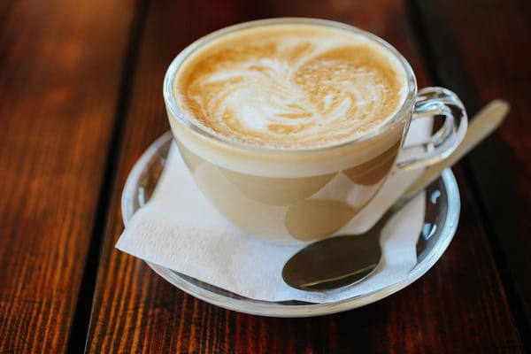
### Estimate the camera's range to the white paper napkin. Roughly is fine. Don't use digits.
fifteen inches

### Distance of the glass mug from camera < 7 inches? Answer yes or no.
no

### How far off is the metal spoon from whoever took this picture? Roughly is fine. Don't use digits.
fifteen inches

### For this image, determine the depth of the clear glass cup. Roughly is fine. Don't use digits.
fourteen inches

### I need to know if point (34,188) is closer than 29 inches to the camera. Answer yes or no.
yes

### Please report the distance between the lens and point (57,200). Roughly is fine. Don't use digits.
sixteen inches

